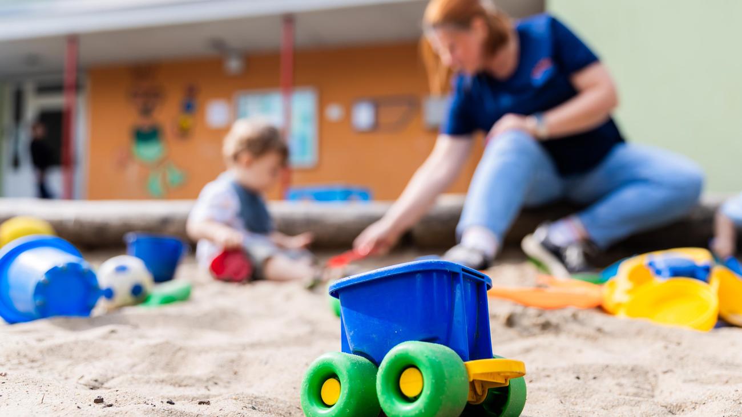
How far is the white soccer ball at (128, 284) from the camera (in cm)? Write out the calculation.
Edge pixels: (100, 287), (150, 273)
Actual size ~ 15.3 cm
Size in pixels = sqrt((150 - 100)**2 + (287 - 273)**2) = 52 px
Focal length ~ 650 px
Distance from the camera = focal length * actual size / size in pixels = 650 * 15.3 / 52 = 191.2 cm
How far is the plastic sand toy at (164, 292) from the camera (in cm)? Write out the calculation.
Edge pixels: (142, 303), (190, 294)
Actual size ~ 14.8 cm
Size in pixels = sqrt((190 - 142)**2 + (303 - 294)**2) = 49 px
Distance from the camera = focal length * actual size / size in pixels = 650 * 14.8 / 49 = 196.3 cm
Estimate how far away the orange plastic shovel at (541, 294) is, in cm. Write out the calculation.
Edge pixels: (493, 285), (602, 304)
Actual size ~ 28.9 cm
Size in pixels = sqrt((602 - 493)**2 + (304 - 285)**2) = 111 px
Distance from the camera = focal length * actual size / size in pixels = 650 * 28.9 / 111 = 169.2 cm
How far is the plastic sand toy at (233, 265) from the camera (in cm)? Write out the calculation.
Edge pixels: (209, 266), (252, 266)
Actual size ~ 16.7 cm
Size in pixels = 252 - 209 = 43 px
Distance from the camera = focal length * actual size / size in pixels = 650 * 16.7 / 43 = 252.4 cm
